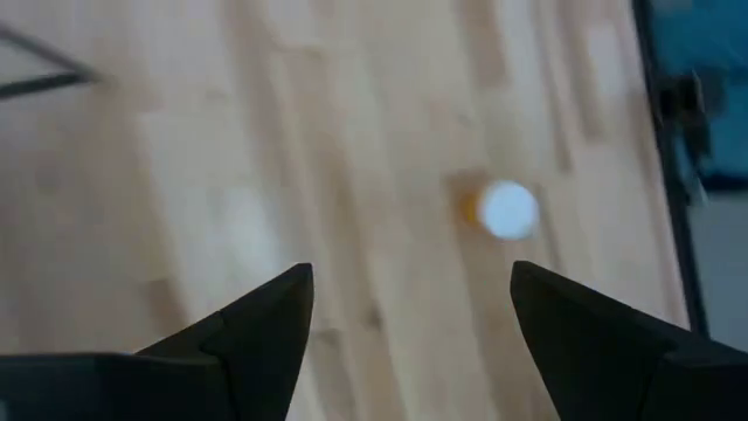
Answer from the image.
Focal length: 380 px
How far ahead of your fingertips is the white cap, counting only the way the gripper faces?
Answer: 19.8 cm
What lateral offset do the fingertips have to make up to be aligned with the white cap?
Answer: 9.6 cm right
